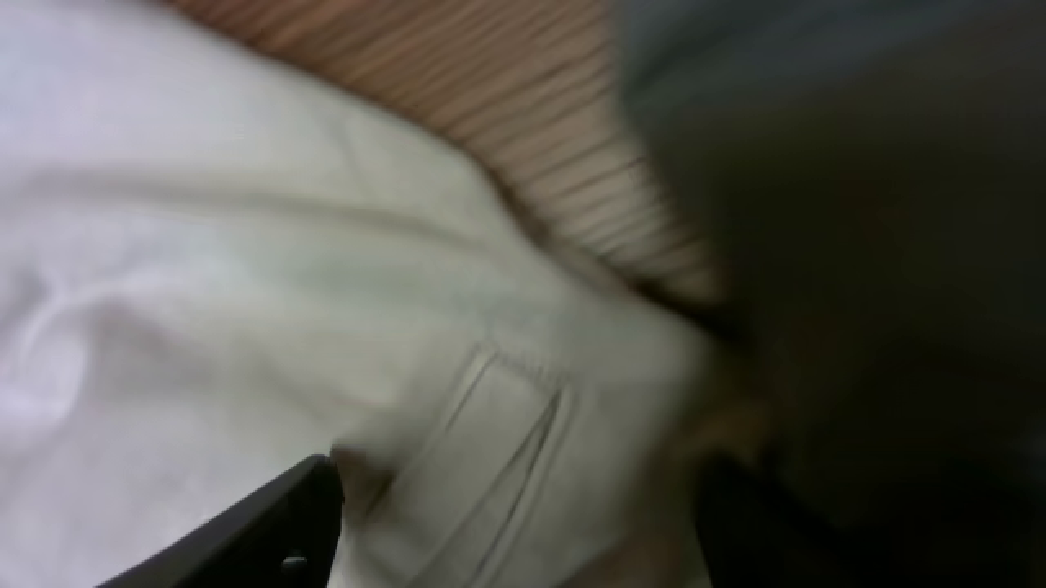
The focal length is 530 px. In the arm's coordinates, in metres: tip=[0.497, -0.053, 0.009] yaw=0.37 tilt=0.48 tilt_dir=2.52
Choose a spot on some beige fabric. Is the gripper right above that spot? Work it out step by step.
Beige fabric: pixel (281, 291)
Going straight down, the gripper lands at: (535, 460)
Gap right in the picture ≈ -0.063 m
Gap up in the picture ≈ 0.034 m
Picture right, in the arm's axes = (cos(yaw), sin(yaw)) = (cos(0.37), sin(0.37)) = (0.932, 0.362)
Picture up, in the arm's axes = (-sin(yaw), cos(yaw)) = (-0.362, 0.932)
Move = gap right * picture right + gap up * picture up = -0.063 * (0.932, 0.362) + 0.034 * (-0.362, 0.932) = (-0.071, 0.009) m
New position = tip + move = (0.497, -0.053) + (-0.071, 0.009) = (0.426, -0.044) m
Length of the move = sqrt((-0.071)^2 + 0.009^2) = 0.072 m
Lined up (within 0.02 m)? 0.072 >= 0.02, so no
